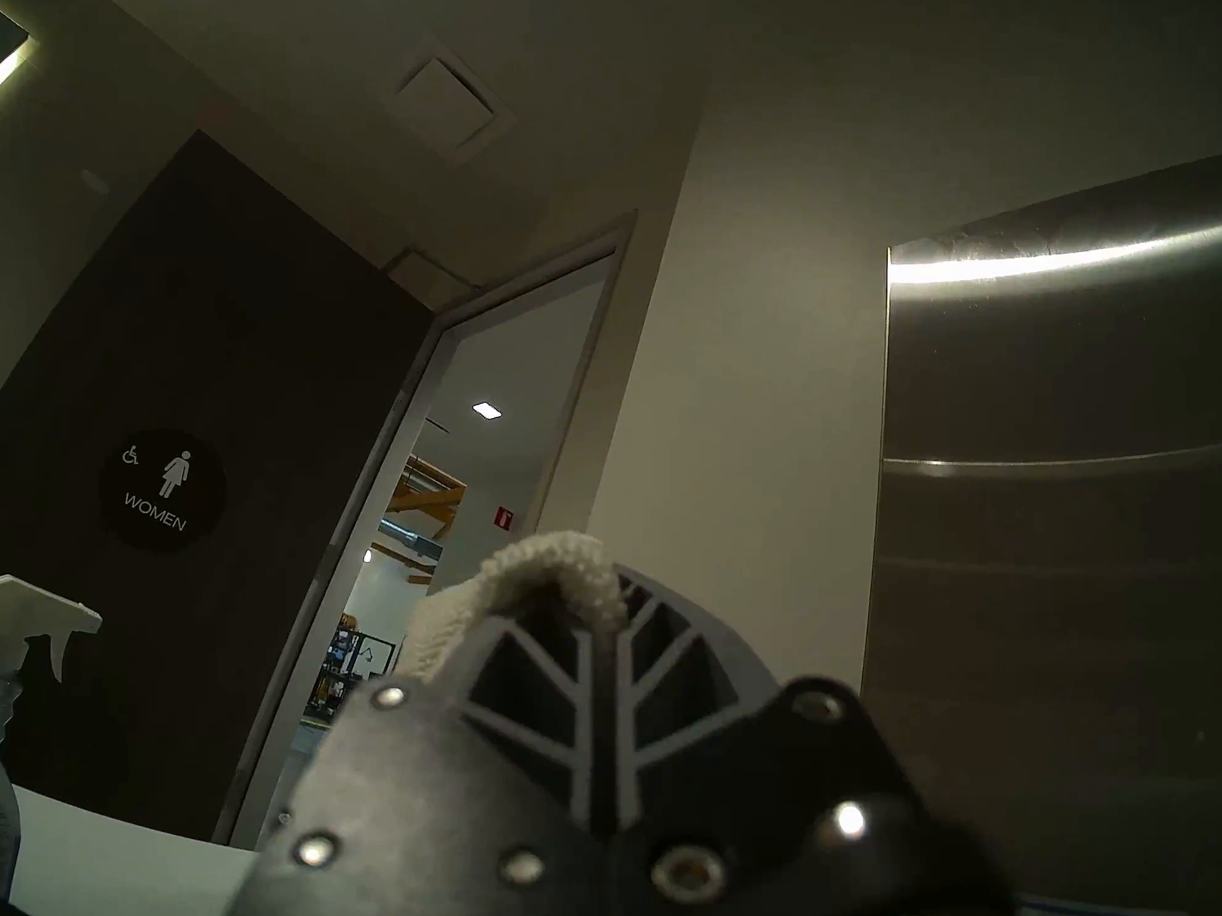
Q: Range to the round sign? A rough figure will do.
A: Roughly 1.37 m
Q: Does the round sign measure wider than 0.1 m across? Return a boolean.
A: True
